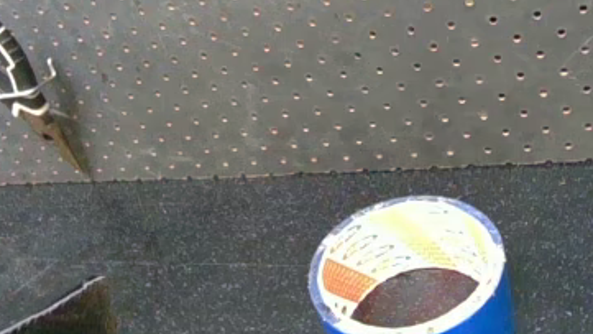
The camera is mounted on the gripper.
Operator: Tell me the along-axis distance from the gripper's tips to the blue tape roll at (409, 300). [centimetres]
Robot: 13.6 cm
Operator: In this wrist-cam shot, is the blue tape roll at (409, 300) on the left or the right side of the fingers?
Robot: right
